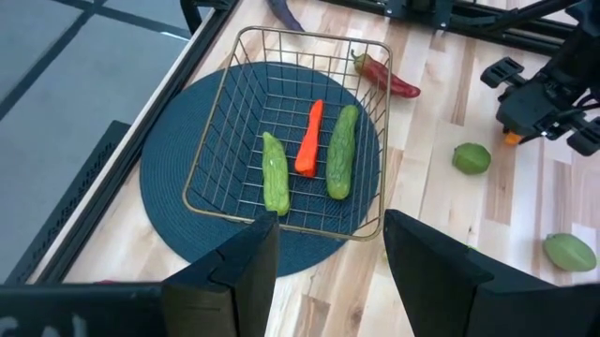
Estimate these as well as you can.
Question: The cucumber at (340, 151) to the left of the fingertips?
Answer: No.

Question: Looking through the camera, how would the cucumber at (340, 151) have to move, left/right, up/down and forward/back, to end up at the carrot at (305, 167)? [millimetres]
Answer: Left by 53 millimetres, down by 24 millimetres and forward by 2 millimetres.

